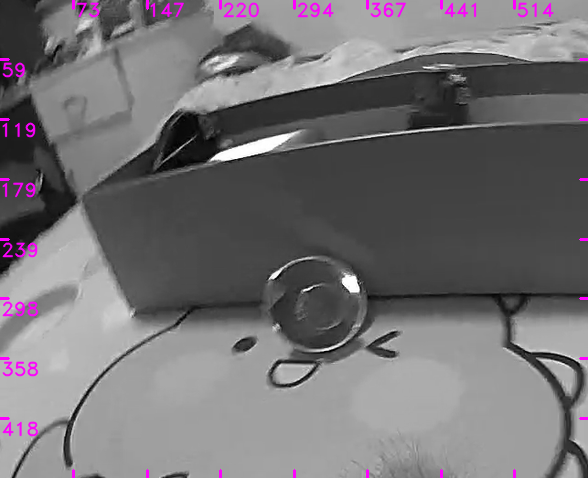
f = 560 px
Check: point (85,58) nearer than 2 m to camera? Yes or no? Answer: Yes
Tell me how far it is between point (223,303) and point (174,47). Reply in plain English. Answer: Around 1.31 m.
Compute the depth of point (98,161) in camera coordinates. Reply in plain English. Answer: About 1.46 m from the camera.
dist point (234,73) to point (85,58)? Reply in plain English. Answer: Looks like 0.38 m.
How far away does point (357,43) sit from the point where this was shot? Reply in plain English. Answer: 0.87 m.
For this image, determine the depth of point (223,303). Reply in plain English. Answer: Roughly 0.24 m from the viewpoint.
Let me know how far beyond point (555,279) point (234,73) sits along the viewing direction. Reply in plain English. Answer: 1.23 m behind.
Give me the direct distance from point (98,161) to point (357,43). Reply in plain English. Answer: I'd say 0.85 m.
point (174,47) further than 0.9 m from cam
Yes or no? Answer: Yes
